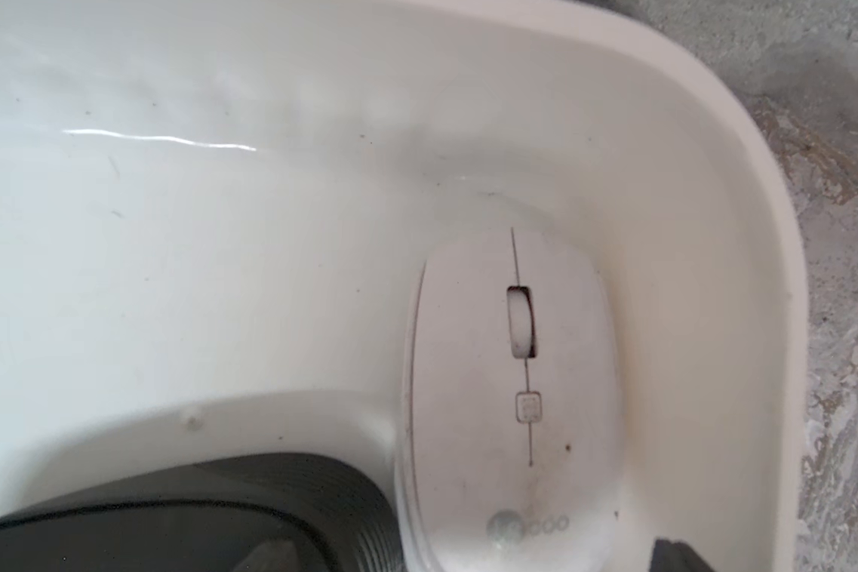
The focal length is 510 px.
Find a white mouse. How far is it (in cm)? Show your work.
Pixel: (508, 461)
Endpoints: (404, 416), (622, 437)
Size in the image = √((622 − 404)² + (437 − 416)²) = 219 px
Physical size ≈ 5.6 cm
Distance = focal length × physical size ÷ size in the image = 510 × 5.6 ÷ 219 = 13.0 cm
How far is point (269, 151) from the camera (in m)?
0.133
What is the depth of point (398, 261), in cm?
14.3
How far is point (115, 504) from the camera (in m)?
0.106
